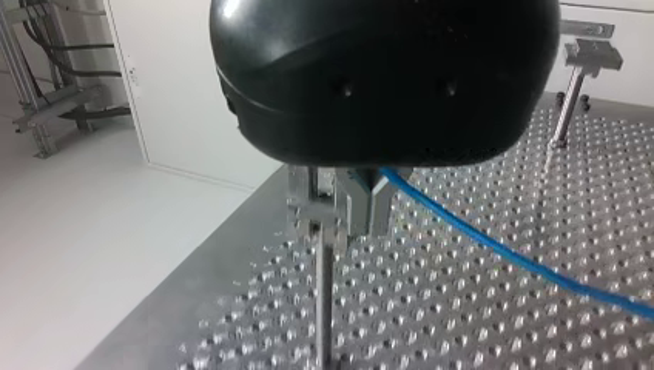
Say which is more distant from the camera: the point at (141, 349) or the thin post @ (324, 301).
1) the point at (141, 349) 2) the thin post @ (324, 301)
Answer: 1
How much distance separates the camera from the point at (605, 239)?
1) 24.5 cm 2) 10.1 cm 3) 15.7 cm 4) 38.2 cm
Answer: 4
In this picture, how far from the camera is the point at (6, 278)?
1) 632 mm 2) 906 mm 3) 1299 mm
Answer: 3
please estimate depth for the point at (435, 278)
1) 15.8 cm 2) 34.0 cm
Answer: 2
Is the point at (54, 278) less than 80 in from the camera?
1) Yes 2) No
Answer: 1
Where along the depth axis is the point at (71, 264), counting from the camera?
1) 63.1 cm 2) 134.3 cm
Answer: 2
